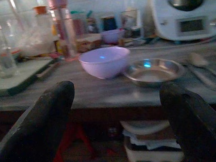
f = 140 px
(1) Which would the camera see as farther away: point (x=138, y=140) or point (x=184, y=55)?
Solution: point (x=138, y=140)
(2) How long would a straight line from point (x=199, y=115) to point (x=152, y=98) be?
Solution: around 23.3 cm
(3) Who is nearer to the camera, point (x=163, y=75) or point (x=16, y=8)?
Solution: point (x=163, y=75)
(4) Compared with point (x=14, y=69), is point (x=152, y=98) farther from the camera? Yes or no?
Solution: no
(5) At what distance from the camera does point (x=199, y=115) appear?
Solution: around 6.2 cm
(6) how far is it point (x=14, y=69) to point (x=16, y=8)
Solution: around 58.0 cm
